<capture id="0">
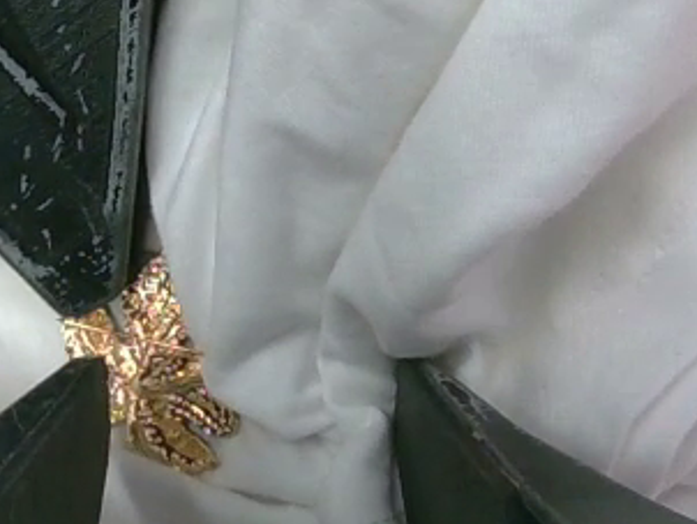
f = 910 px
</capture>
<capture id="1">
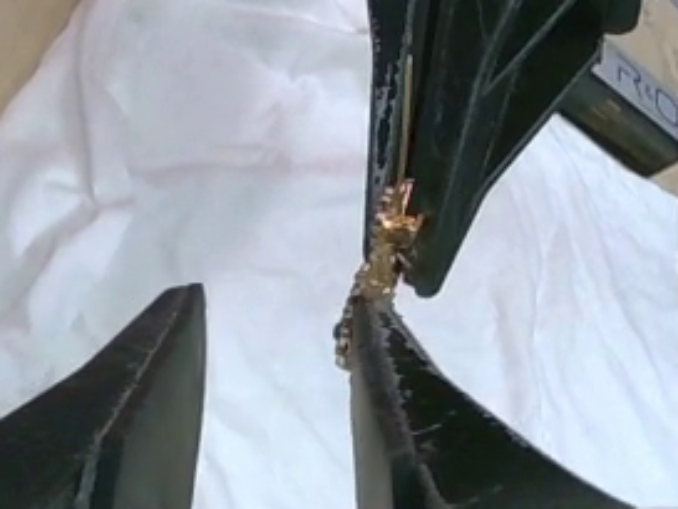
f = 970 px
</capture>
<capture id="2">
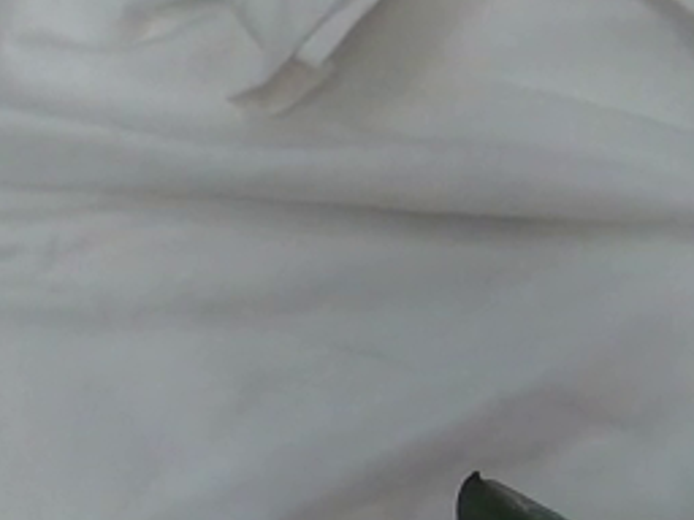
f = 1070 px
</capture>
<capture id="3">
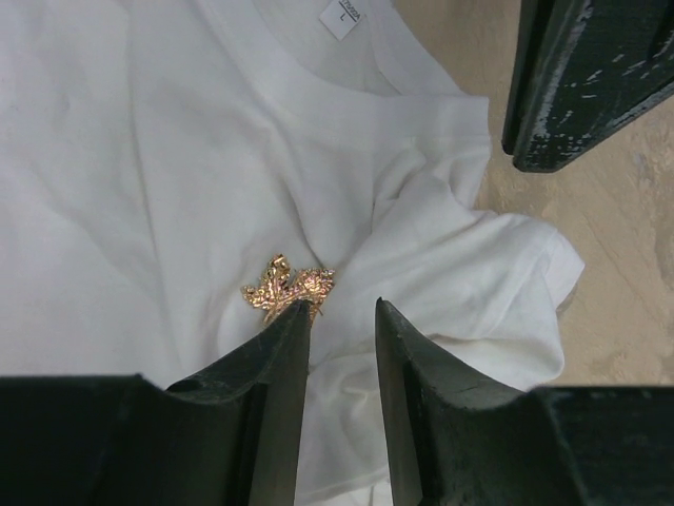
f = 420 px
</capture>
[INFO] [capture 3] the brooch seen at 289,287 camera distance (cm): 18
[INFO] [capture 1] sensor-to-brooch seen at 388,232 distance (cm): 18
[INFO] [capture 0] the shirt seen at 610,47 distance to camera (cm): 11
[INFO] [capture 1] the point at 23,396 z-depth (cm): 28
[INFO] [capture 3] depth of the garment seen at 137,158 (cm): 16
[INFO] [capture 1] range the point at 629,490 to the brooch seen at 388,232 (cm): 35
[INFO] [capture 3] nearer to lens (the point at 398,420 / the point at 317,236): point at 398,420
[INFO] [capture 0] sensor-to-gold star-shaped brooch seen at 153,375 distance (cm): 15
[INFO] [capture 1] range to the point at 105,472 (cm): 8
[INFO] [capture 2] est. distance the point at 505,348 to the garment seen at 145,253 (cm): 8
